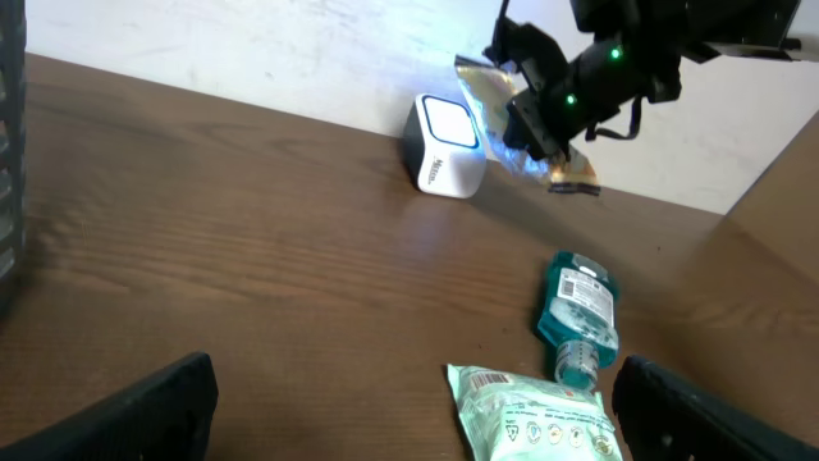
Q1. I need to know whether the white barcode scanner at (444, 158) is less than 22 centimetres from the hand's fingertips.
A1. No.

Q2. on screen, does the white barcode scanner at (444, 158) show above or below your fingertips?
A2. Above.

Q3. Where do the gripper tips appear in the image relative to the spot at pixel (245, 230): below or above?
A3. Below.

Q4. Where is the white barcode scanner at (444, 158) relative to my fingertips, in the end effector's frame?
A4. Right by 3.7 centimetres, down by 6.6 centimetres, forward by 40.7 centimetres.

